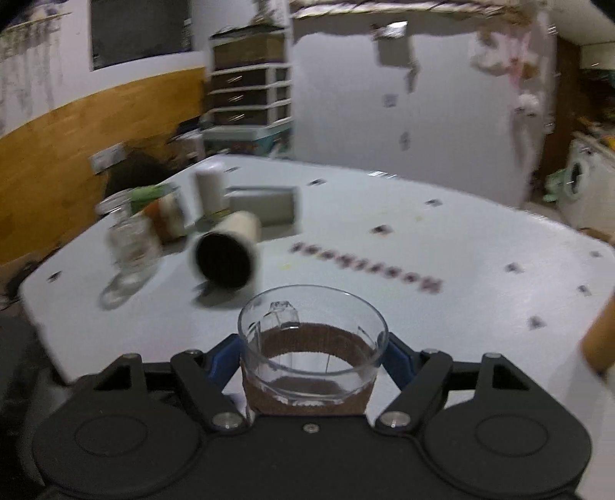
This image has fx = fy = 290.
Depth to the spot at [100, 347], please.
About 0.275 meters from the camera.

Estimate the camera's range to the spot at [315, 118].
Approximately 1.221 meters.

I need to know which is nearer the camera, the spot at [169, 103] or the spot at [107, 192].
the spot at [107, 192]

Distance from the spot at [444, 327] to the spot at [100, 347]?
Close to 0.421 meters.

